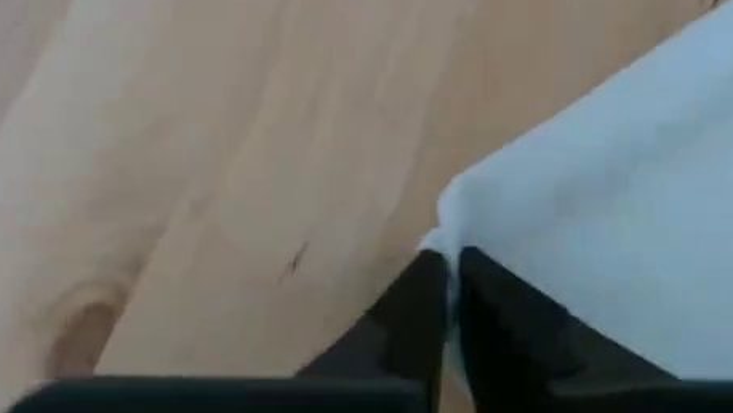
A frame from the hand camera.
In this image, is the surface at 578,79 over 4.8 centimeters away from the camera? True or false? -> true
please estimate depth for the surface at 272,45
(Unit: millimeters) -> 93
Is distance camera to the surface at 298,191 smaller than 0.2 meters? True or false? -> true
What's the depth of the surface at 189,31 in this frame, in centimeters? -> 9.3
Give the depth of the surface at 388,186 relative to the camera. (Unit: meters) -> 0.089
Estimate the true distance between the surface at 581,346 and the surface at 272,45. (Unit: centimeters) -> 7.0
